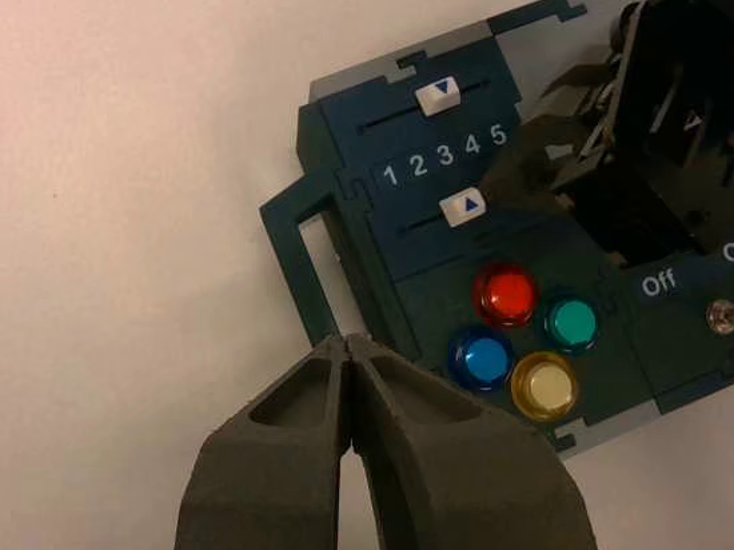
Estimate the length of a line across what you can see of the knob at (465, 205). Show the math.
Physical size ≈ 2.1 cm
Opposite edges: (443, 216), (483, 197)
Apparent size = √((483 − 443)² + (216 − 197)²) = 44 px
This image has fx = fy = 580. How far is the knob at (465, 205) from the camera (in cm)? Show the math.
Distance from the camera = focal length × physical size ÷ apparent size = 580 × 2.1 ÷ 44 = 27.7 cm
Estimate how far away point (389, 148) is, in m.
0.293
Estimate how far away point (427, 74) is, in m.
0.299
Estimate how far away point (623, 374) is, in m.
0.285
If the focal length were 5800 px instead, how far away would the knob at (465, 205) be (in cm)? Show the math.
Distance from the camera = focal length × physical size ÷ apparent size = 5800 × 2.1 ÷ 44 = 276.8 cm
